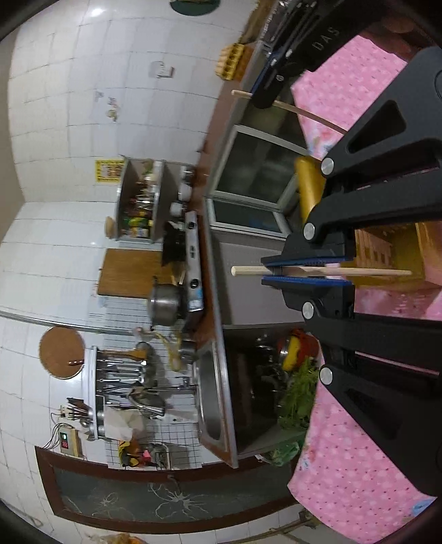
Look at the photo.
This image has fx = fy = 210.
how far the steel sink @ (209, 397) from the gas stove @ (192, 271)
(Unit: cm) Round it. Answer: The steel sink @ (209, 397) and the gas stove @ (192, 271) sit about 64 centimetres from each other.
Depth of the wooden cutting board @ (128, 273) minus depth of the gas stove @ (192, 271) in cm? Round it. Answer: Taking the gas stove @ (192, 271) as the reference, the wooden cutting board @ (128, 273) is farther away by 42 centimetres.
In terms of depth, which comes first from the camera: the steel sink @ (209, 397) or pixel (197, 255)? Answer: Between pixel (197, 255) and the steel sink @ (209, 397), the nearer to the camera turns out to be the steel sink @ (209, 397).
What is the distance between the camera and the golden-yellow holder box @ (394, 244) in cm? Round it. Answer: The camera sees the golden-yellow holder box @ (394, 244) at a depth of 20 centimetres.
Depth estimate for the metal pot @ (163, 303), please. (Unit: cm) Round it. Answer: The metal pot @ (163, 303) appears at a camera distance of 109 centimetres.
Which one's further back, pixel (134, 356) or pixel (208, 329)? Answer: Out of pixel (134, 356) and pixel (208, 329), the one further from the camera is pixel (134, 356).
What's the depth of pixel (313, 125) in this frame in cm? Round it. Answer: Pixel (313, 125) sits 34 centimetres from the camera.
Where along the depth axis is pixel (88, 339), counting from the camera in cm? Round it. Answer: Pixel (88, 339) is at a depth of 115 centimetres.
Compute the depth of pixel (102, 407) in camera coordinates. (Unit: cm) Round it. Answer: Measured from the camera, pixel (102, 407) is 90 centimetres away.
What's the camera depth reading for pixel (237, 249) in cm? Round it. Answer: The distance between the camera and pixel (237, 249) comes out to 127 centimetres.
